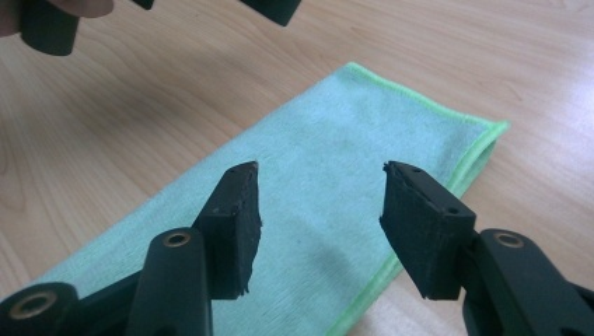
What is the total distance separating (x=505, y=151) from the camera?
0.625 ft

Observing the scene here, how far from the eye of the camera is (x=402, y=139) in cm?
19.1

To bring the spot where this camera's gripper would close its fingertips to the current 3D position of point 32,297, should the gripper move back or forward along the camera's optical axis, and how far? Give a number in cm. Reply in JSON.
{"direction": "back", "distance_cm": 5.8}

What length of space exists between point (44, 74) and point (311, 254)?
11.07 inches

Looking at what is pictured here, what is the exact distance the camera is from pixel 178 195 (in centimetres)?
17.9

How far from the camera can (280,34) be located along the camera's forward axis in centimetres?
28.9

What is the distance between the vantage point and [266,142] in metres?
0.20

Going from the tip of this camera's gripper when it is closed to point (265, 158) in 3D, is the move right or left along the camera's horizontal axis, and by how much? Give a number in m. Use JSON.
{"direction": "left", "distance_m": 0.028}

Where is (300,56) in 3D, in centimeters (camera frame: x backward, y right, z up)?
(-26.4, 0.3, 9.6)

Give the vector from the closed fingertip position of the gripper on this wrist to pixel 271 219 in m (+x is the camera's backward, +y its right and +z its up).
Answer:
(-0.055, -0.023, -0.022)

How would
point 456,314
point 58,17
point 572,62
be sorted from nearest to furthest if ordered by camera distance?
point 456,314
point 58,17
point 572,62

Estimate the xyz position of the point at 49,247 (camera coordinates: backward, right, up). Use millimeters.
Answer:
(-163, -133, -43)

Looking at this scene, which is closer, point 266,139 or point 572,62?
point 266,139

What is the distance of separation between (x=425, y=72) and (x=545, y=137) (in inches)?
3.75

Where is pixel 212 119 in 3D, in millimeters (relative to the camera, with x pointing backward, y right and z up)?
(-219, -61, 34)

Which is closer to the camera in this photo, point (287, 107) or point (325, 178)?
point (325, 178)

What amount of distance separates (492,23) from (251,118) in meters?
0.25

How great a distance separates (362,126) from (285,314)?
0.404 feet

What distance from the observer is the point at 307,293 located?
143 mm

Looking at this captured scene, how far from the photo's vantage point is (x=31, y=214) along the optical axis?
176 millimetres

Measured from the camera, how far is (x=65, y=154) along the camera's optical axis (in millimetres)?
204

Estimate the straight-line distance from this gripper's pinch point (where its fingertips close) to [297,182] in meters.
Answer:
0.07

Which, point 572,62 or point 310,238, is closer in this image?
point 310,238

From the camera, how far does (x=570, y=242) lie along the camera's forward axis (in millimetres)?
153

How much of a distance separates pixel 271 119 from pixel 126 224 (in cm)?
10.7

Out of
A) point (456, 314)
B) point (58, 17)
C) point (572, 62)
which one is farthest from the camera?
point (572, 62)

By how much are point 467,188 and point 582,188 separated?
0.07m
